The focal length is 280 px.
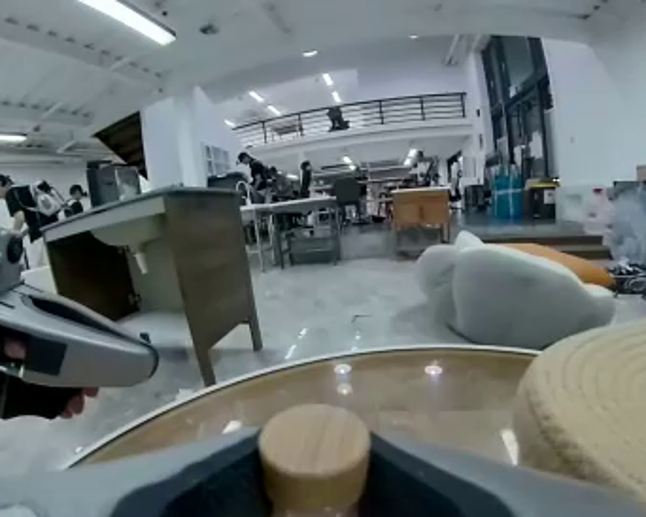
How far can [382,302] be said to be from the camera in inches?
73.51

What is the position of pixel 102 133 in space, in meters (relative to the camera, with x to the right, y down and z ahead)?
(-4.037, -2.441, 4.293)

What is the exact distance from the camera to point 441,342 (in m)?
1.239

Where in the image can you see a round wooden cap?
[314, 465]

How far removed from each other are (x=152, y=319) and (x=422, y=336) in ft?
4.588

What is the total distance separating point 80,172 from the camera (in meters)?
4.921

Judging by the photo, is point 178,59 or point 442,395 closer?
point 442,395

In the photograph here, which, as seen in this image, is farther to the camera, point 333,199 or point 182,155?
point 182,155

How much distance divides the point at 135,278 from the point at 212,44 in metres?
3.305

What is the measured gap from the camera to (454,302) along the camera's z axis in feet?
3.746

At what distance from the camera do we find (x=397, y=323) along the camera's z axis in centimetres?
149.2

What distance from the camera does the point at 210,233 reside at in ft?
3.354

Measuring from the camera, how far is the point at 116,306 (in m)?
1.346

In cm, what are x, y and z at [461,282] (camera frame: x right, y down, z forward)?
(55.3, 8.6, 106.3)

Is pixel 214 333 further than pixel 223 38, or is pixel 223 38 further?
pixel 223 38

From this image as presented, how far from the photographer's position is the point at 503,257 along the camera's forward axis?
3.025ft

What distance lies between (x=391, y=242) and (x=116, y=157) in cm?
584.1

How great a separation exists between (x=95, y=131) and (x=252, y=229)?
11.481 ft
